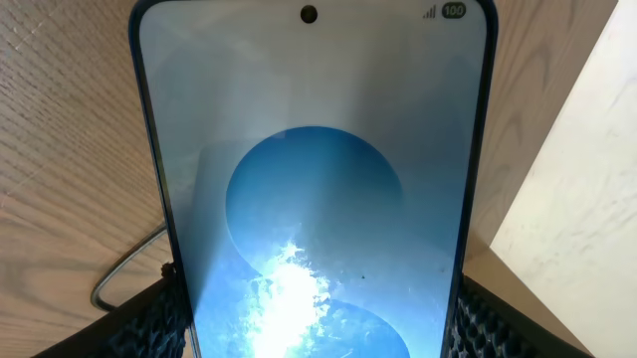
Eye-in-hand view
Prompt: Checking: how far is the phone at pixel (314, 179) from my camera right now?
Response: Roughly 0.075 m.

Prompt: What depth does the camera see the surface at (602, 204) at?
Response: Roughly 0.506 m.

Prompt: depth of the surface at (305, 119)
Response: Roughly 0.071 m.

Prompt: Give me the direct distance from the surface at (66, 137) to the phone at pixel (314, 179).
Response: Roughly 0.164 m.

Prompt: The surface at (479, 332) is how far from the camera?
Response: Roughly 0.079 m.

